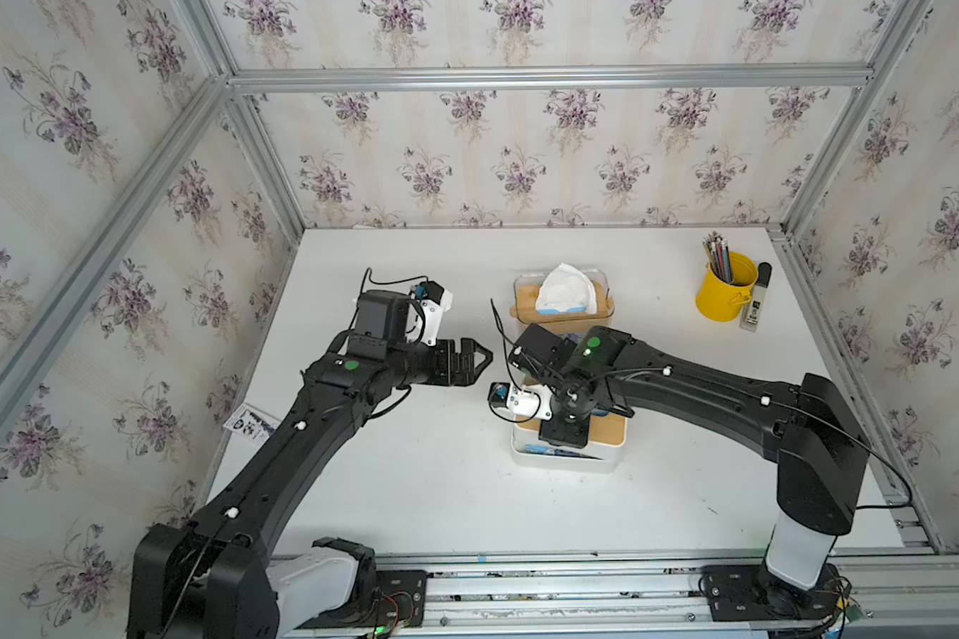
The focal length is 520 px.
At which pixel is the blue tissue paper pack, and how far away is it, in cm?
(564, 291), 98.4 cm
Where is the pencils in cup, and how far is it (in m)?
(716, 248), 0.970 m
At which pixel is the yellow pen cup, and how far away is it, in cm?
(718, 301), 100.3 cm
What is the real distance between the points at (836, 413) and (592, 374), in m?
0.233
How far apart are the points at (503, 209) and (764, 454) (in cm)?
86.2
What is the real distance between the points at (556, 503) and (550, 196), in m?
0.673
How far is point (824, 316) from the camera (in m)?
1.132
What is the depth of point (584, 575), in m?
0.773
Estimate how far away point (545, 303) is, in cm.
99.8
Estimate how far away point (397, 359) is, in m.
0.672
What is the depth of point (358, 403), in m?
0.557
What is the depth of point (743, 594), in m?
0.748
